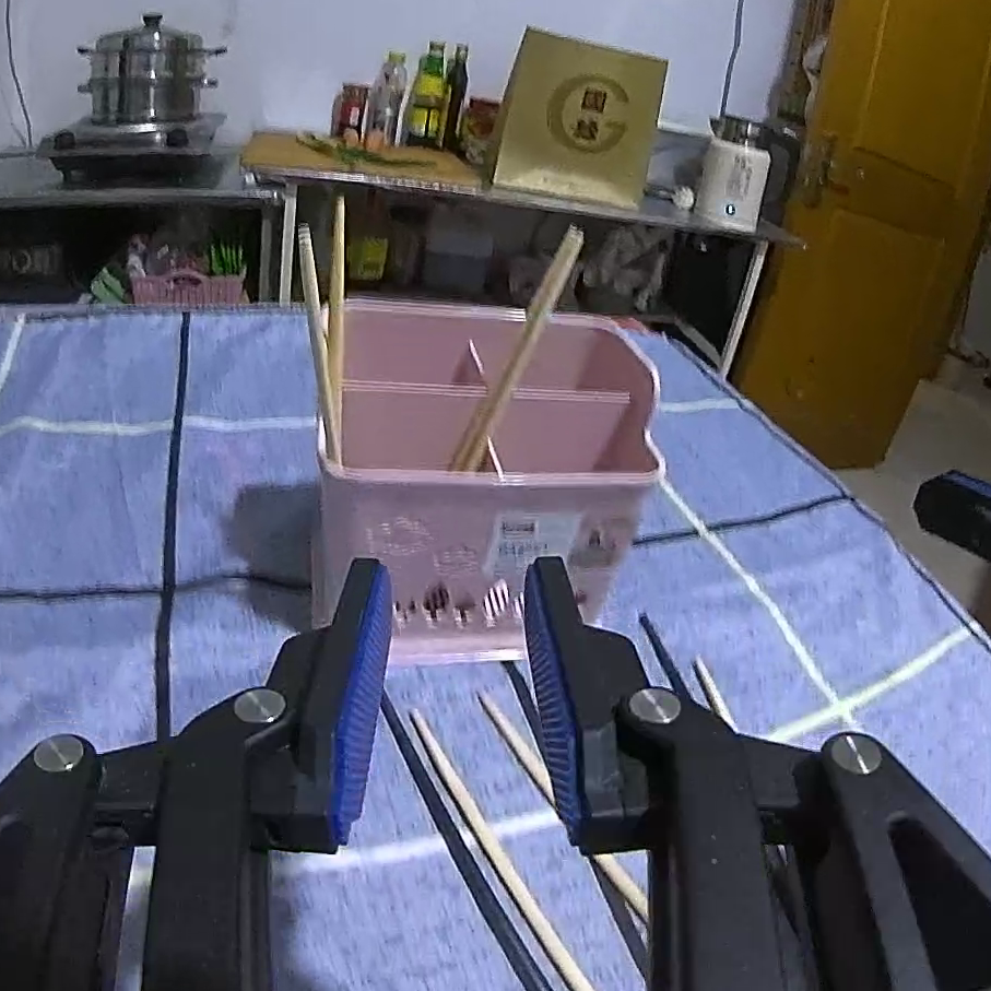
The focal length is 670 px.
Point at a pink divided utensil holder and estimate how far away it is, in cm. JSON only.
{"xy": [488, 504], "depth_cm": 26.5}
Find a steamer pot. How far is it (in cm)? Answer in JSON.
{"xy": [150, 78], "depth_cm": 106.5}
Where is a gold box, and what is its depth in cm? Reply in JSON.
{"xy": [576, 121], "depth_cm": 115.4}
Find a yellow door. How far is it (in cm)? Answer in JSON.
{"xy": [887, 132], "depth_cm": 134.8}
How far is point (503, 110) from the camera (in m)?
1.201
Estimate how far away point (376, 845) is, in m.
0.218
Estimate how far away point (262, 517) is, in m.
0.371
